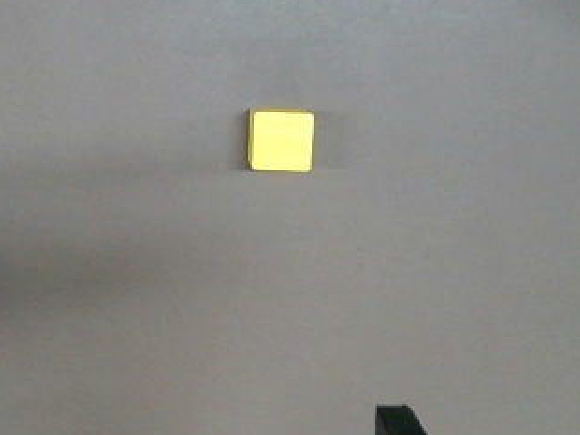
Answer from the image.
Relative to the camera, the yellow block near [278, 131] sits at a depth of 58.9 centimeters.
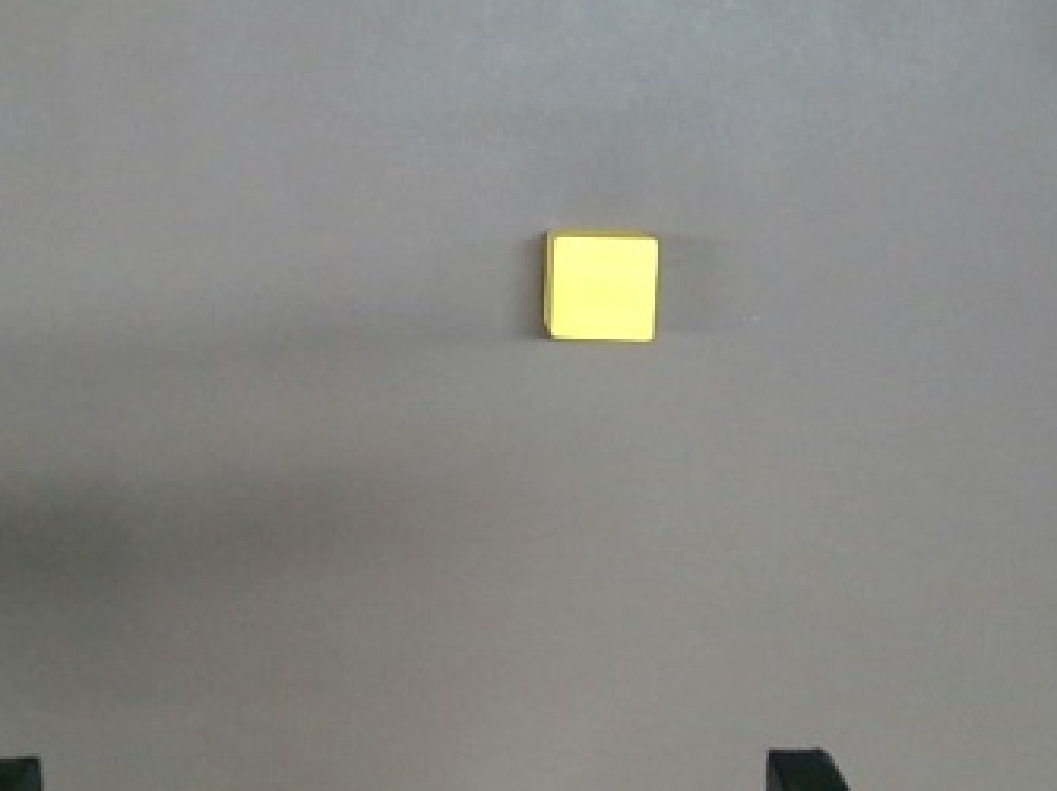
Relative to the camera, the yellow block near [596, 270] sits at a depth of 58.9 centimeters.
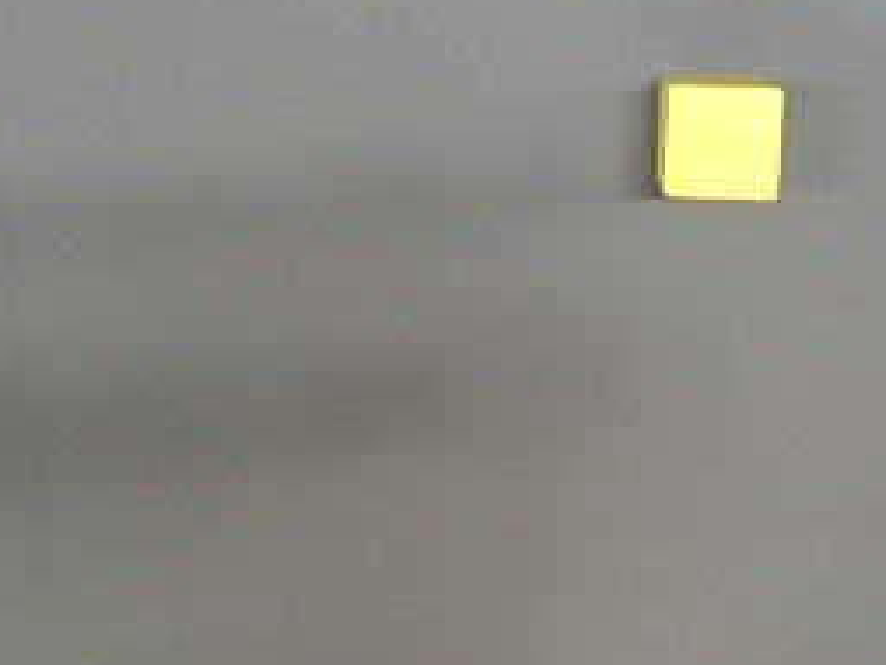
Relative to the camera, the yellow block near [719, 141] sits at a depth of 58.7 centimeters.
